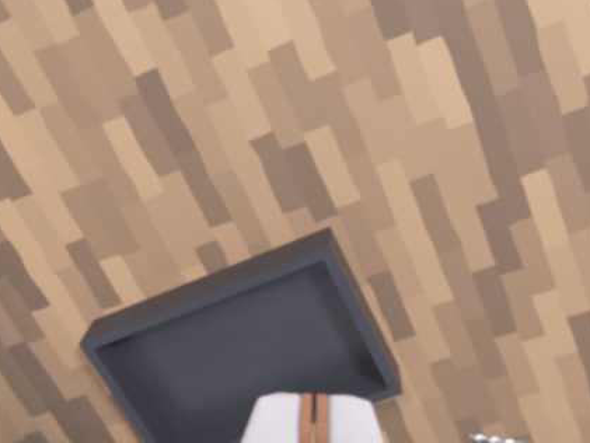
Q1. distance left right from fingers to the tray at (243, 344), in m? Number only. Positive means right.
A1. -0.056

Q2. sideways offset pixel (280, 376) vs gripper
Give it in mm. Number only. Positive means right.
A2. -29

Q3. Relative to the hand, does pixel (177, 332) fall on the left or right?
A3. left

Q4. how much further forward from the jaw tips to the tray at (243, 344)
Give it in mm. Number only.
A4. 282

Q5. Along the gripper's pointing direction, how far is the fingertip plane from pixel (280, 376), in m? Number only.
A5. 0.280

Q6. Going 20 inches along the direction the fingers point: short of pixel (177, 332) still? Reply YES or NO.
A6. NO

